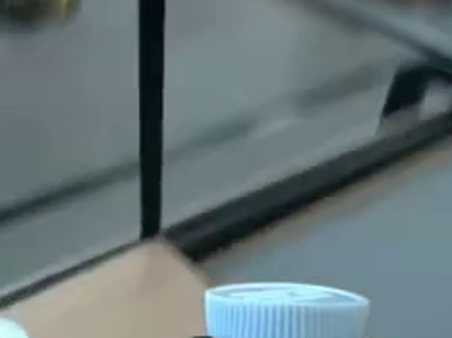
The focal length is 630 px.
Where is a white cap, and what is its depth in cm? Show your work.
Pixel: (265, 315)
Edge pixels: (205, 315), (367, 315)
Apparent span = 367 - 205 = 162 px
True span ≈ 2.5 cm
Depth = focal length × true span / apparent span = 630 × 2.5 / 162 = 9.7 cm
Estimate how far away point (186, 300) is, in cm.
26.0
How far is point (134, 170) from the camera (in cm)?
182.9
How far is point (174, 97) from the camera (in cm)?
212.4
